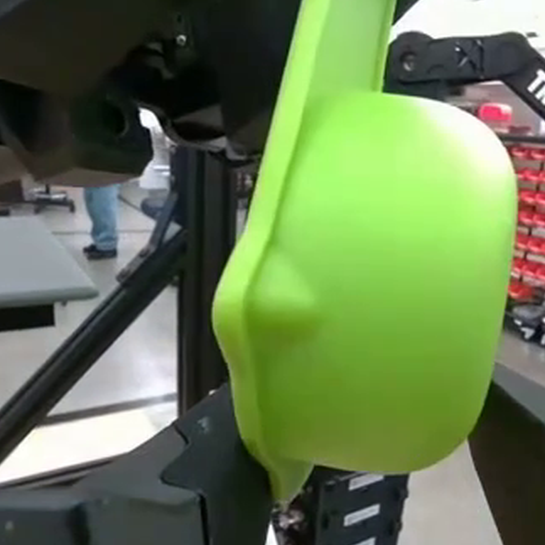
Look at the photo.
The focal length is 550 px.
Question: Work out how much the end effector should move sideways and vertically to point at the green measuring cup at 361,296.
Answer: Needs 0.5cm to the left and 3.2cm up to point at the green measuring cup at 361,296.

